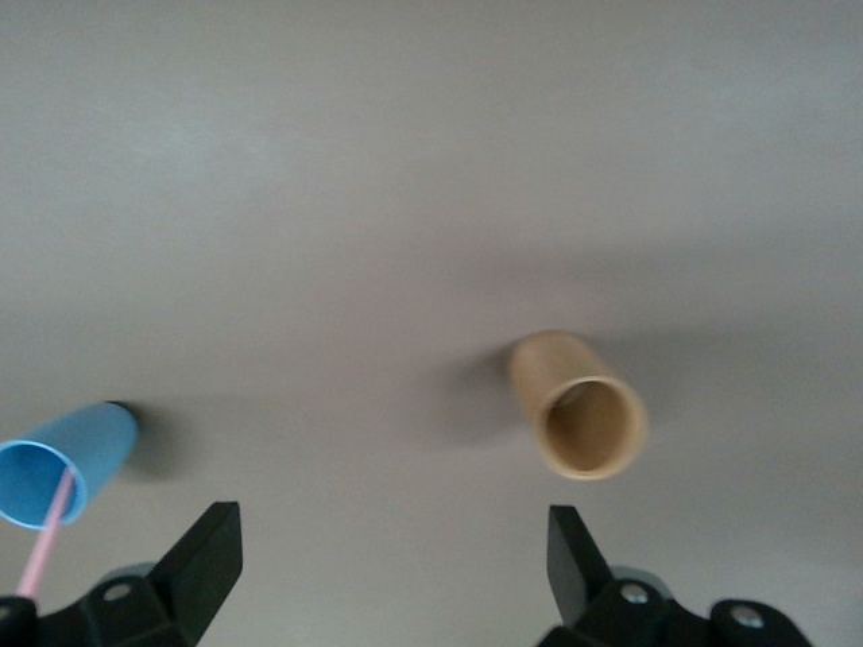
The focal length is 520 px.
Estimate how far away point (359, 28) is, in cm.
41.8
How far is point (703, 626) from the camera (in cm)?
10.1
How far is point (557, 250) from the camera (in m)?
0.465
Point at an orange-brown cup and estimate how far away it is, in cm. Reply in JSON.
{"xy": [580, 406], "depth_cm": 47.8}
